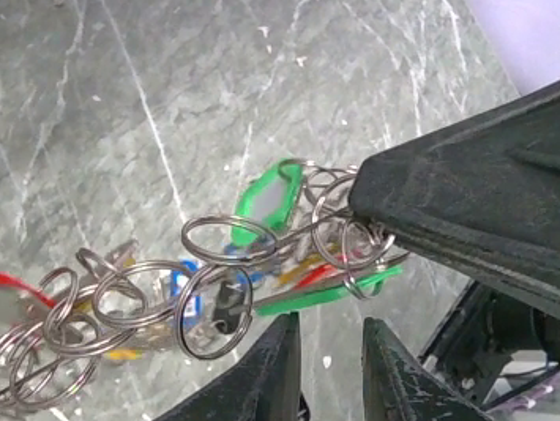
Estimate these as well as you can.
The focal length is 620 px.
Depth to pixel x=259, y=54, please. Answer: 53.7 cm.
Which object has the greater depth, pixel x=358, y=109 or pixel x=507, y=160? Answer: Pixel x=358, y=109.
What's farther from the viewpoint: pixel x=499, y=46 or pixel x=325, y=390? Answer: Pixel x=499, y=46.
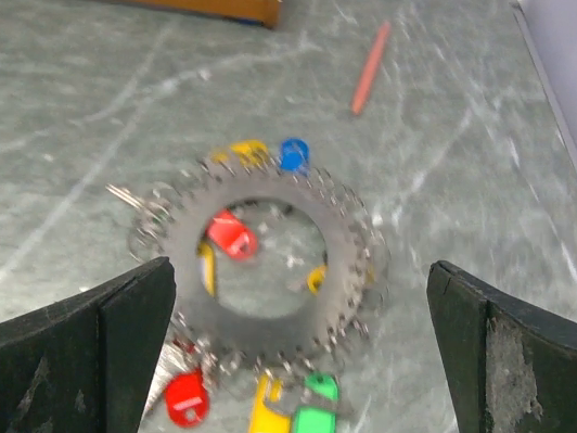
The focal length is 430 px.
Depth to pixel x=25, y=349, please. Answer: 7.3 cm.
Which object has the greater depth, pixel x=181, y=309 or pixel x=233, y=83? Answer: Pixel x=233, y=83.
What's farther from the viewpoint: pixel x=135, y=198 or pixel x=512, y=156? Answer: Pixel x=512, y=156.
